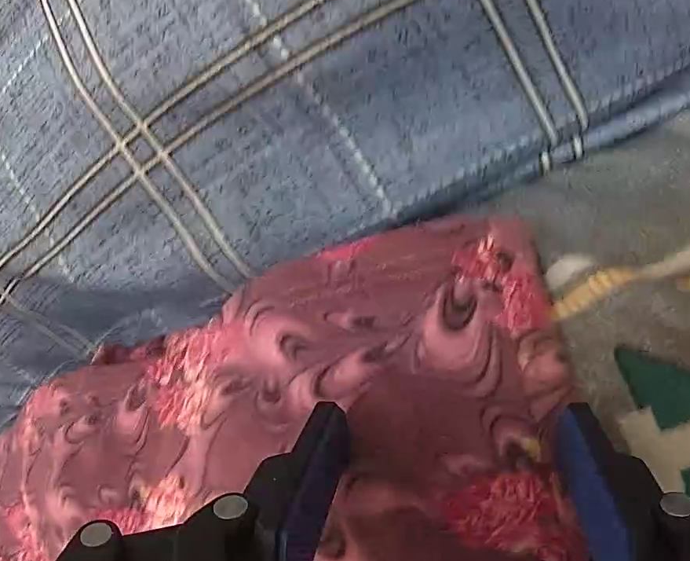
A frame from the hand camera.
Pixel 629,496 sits 7.0 centimetres from the camera.
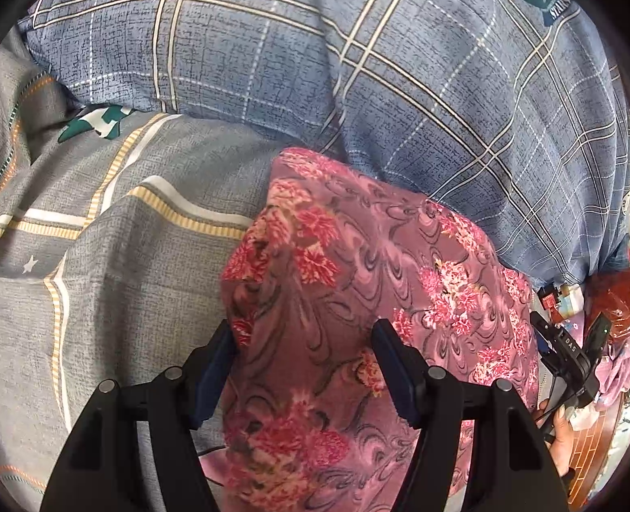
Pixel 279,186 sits 12.8 centimetres from the camera.
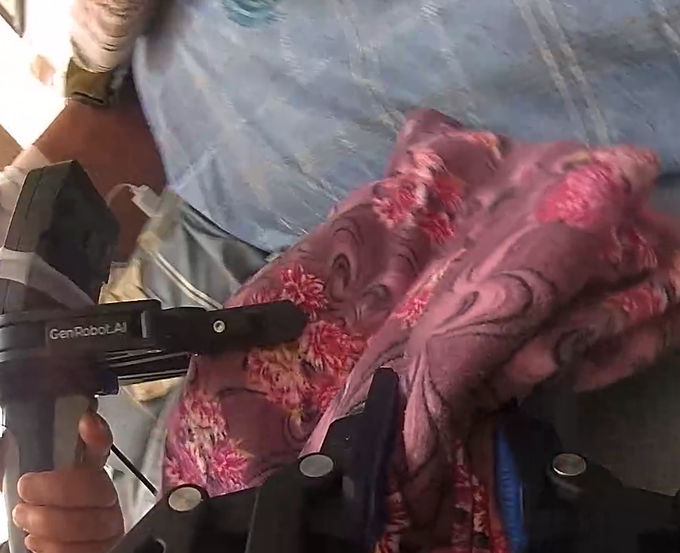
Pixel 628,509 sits 5.6 centimetres from the camera.
